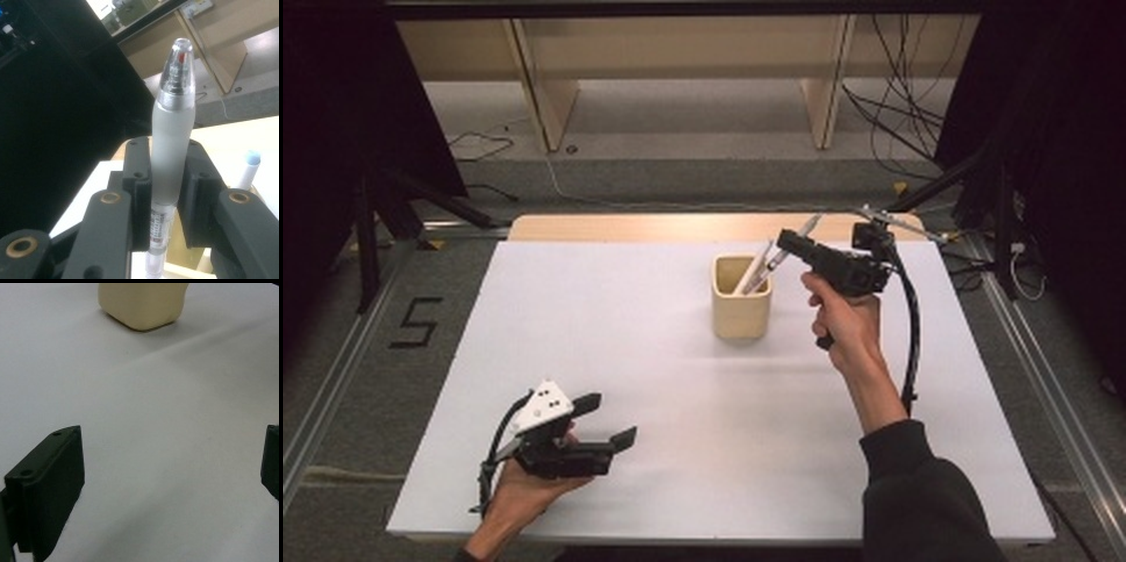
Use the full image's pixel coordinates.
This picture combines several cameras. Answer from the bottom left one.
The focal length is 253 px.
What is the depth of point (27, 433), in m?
0.168
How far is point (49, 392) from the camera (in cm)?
19.8
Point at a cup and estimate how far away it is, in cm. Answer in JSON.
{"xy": [144, 304], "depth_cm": 25.6}
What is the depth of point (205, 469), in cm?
17.1
